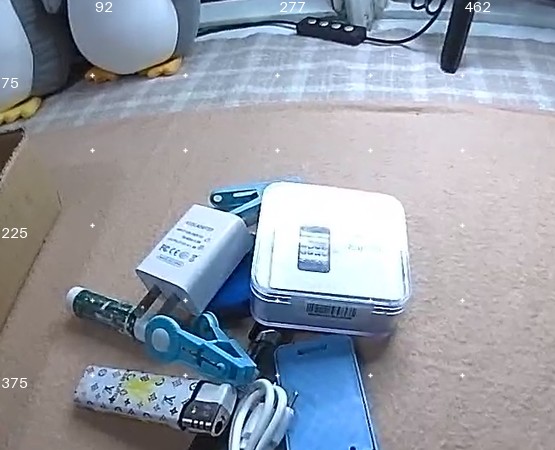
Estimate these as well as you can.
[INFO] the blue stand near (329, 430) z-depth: 7.8 in
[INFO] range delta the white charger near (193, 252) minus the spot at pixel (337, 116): -5.2 in
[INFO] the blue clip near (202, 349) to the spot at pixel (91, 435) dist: 2.8 in
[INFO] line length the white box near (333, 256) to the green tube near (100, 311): 4.8 in
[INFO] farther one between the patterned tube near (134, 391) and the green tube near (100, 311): The green tube
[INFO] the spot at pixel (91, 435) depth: 8.6 in
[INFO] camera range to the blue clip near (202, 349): 8.3 in
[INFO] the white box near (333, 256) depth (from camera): 9.1 in
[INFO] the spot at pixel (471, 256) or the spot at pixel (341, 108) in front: The spot at pixel (471, 256)
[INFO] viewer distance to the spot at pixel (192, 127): 15.5 in
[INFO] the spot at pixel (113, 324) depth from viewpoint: 9.9 in
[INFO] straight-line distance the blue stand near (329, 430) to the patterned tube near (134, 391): 3.4 in
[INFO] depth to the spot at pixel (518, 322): 8.9 in
